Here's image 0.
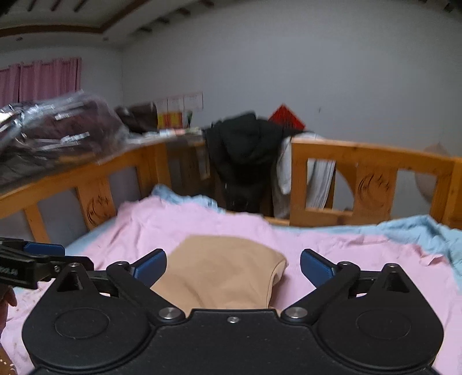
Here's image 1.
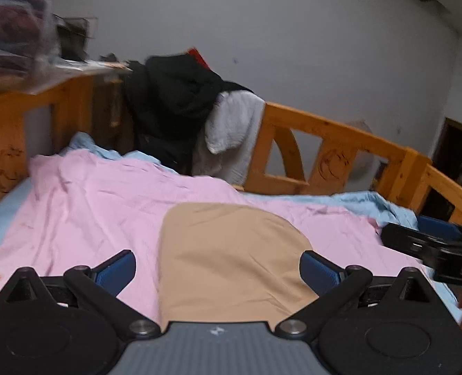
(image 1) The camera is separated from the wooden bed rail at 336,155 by 71.0 cm.
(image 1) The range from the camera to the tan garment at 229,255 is 33.6 cm.
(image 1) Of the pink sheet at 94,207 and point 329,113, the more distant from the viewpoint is point 329,113.
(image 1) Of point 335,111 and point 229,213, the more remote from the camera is point 335,111.
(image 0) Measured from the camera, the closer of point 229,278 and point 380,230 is point 229,278.
